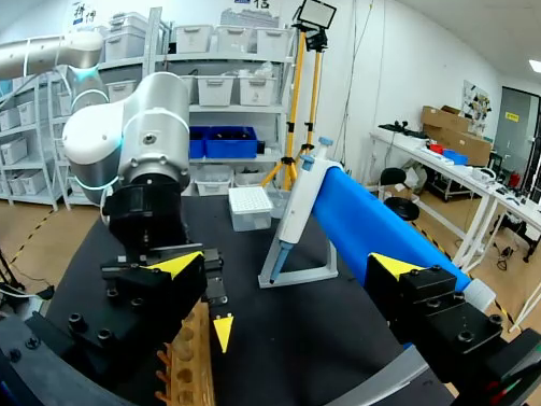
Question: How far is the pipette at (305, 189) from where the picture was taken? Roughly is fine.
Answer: About 28 cm

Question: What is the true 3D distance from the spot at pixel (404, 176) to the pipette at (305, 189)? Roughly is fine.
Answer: About 176 cm

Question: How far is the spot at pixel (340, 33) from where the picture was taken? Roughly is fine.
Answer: About 189 cm

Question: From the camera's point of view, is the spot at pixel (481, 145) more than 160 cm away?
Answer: Yes

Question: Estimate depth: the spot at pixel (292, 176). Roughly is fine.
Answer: About 192 cm

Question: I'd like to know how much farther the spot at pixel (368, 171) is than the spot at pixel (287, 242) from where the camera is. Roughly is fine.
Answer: About 237 cm

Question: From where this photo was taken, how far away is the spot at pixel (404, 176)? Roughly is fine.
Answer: About 165 cm

